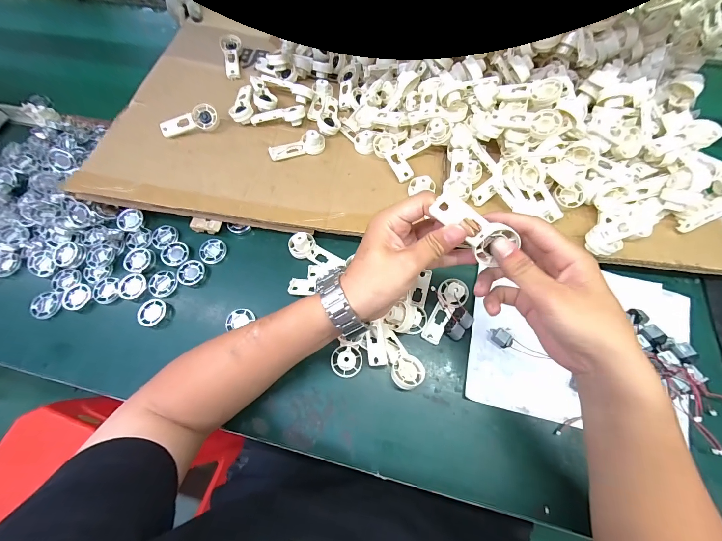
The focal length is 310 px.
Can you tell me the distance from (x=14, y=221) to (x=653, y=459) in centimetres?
85.3

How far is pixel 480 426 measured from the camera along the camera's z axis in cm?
36.7

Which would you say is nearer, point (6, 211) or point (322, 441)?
point (322, 441)

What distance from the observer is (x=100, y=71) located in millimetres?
1045

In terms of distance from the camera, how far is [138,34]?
2.705 ft

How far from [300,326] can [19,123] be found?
0.791 metres

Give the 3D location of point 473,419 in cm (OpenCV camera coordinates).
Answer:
(13.6, 18.1, 37.0)

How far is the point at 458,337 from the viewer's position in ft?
1.299

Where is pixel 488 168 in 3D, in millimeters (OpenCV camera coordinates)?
(202, -161, 481)

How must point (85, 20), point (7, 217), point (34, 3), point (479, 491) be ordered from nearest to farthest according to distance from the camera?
1. point (479, 491)
2. point (7, 217)
3. point (85, 20)
4. point (34, 3)

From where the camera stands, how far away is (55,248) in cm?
47.1

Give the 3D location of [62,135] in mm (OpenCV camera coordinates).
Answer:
(-567, -257, 579)

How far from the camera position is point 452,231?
0.254 metres

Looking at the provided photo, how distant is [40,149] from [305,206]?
0.534m

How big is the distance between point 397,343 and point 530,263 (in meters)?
0.197

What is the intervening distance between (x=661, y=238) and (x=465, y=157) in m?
0.284

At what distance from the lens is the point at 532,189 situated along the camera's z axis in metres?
0.434

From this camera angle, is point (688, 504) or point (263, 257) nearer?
point (688, 504)

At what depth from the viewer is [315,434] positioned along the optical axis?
1.221ft

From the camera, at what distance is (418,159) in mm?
512

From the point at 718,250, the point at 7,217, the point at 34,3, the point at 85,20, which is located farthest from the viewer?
the point at 34,3

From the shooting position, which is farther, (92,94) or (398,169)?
(92,94)

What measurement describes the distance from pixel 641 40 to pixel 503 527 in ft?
2.458
